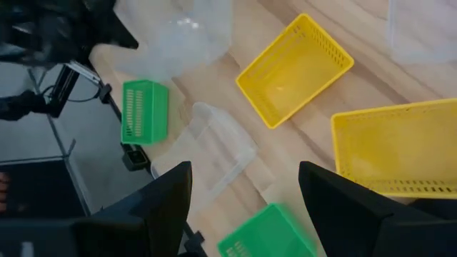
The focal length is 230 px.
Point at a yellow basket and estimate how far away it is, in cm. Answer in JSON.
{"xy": [395, 140], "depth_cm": 32.8}
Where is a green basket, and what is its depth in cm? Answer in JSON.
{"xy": [145, 96], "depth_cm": 60.0}
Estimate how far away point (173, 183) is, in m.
0.079
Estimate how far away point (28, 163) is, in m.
2.201
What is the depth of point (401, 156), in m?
0.325
